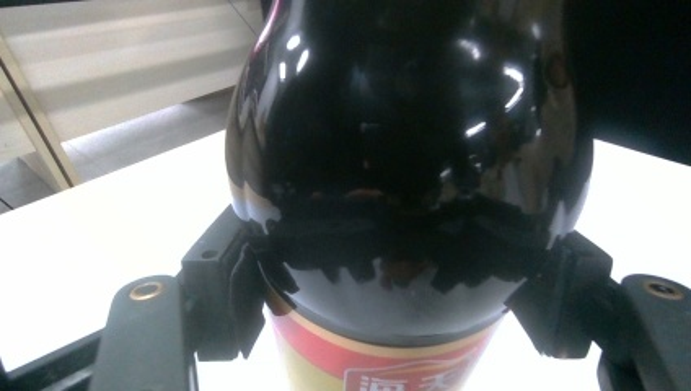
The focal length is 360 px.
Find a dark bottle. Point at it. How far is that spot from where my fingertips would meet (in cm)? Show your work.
Where the fingertips would meet: at (375, 219), depth ~ 11.4 cm
Dark bottle: at (409, 152), depth ~ 4.7 cm
Forward = object depth - fingertip depth = 4.7 - 11.4 = -6.7 cm
Right of the fingertips ~ -0.1 cm
Down from the fingertips ~ -1.3 cm
Straight-line distance = sqrt(forward**2 + right**2 + down**2) = sqrt((-6.7)**2 + (-0.1)**2 + (-1.3)**2) = 6.8 cm
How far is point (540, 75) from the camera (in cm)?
4.8
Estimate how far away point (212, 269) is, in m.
0.07
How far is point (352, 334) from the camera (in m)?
0.07
